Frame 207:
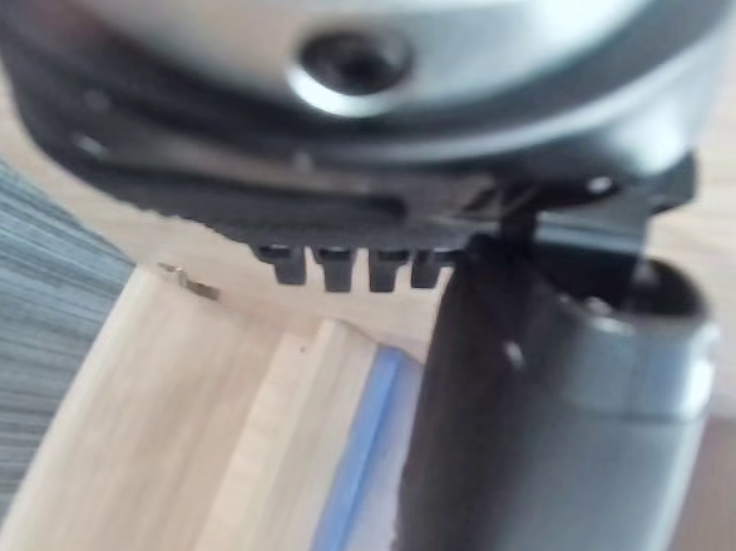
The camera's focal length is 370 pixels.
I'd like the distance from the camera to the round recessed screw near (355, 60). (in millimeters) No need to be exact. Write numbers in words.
Forty-four millimetres
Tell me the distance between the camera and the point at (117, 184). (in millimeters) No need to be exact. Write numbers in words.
Fifty-four millimetres
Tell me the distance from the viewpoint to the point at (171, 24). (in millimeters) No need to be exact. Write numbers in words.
Forty-two millimetres
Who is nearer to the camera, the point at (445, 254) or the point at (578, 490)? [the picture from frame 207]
The point at (578, 490)
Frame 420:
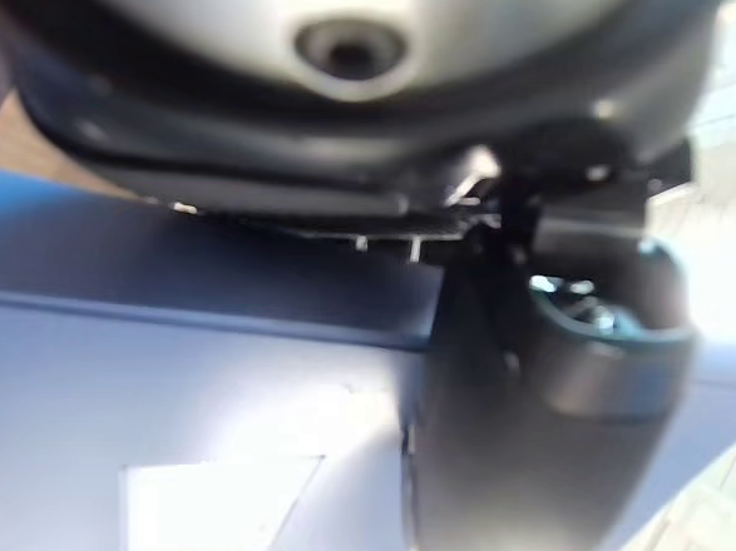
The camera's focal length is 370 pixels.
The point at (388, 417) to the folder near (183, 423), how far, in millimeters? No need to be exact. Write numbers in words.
Forty-eight millimetres
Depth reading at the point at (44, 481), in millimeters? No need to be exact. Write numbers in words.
Eighty-nine millimetres
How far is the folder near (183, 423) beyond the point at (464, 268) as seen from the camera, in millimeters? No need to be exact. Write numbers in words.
Twenty-two millimetres
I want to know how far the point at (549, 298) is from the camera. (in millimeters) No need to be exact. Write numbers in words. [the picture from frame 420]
Fifty-one millimetres
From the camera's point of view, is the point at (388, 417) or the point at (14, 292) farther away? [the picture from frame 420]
The point at (388, 417)
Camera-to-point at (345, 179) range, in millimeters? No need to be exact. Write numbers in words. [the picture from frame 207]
Fifty-two millimetres
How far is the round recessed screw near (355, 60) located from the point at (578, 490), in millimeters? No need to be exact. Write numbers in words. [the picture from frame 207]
Fifty-six millimetres
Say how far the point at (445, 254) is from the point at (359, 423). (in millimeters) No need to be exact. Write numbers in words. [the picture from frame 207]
Four hundred thirty-nine millimetres
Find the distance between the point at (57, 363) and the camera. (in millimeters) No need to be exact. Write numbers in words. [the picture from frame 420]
Seventy-two millimetres
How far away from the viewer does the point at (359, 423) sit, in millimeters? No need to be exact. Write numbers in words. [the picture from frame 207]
Four hundred ninety-one millimetres
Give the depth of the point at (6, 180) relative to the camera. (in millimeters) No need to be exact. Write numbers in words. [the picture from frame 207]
Five hundred twenty-two millimetres
